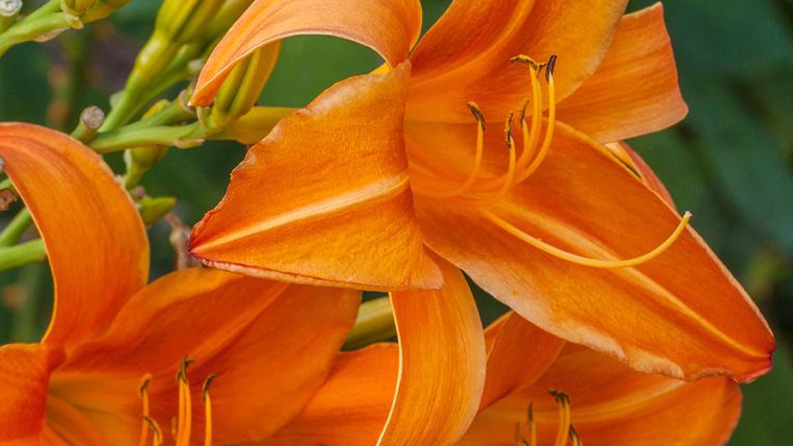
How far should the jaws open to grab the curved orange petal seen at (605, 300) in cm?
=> Around 3.3 cm across.
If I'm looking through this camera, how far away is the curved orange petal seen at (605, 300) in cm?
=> That's 43.0 cm.
